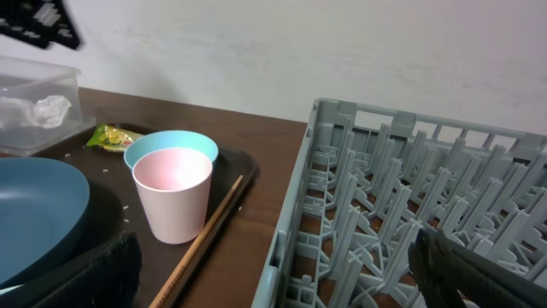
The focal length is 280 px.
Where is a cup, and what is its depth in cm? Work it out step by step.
Position in the image: (172, 170)
Edges: (165, 149), (194, 237)
Apparent size = sqrt((194 - 165)^2 + (237 - 149)^2) = 93 px
Actual size: about 9.8 cm
Distance from the camera = focal length * actual size / apparent size = 280 * 9.8 / 93 = 29.5 cm
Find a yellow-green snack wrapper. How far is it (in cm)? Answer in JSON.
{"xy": [113, 138], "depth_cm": 44.8}
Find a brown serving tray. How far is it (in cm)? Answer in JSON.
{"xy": [101, 165], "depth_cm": 40.2}
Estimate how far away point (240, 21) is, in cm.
54.6
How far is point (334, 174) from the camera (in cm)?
42.2
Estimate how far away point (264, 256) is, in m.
0.29
